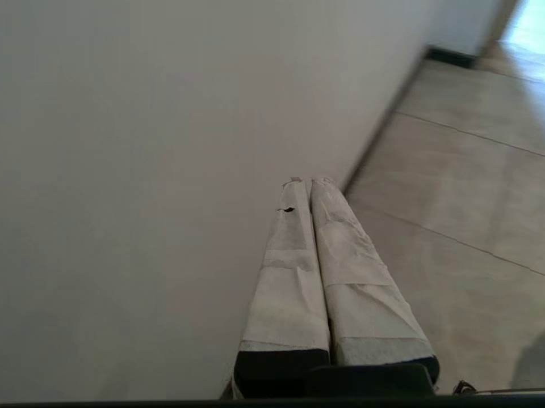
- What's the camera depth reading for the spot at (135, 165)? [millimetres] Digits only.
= 263
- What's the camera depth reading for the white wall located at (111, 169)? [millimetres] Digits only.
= 245
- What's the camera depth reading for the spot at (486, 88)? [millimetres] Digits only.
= 1255
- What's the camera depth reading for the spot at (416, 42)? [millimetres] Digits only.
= 1123
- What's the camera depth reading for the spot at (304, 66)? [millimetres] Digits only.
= 458
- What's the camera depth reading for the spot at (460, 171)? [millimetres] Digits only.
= 1023
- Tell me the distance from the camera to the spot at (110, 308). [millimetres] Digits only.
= 297
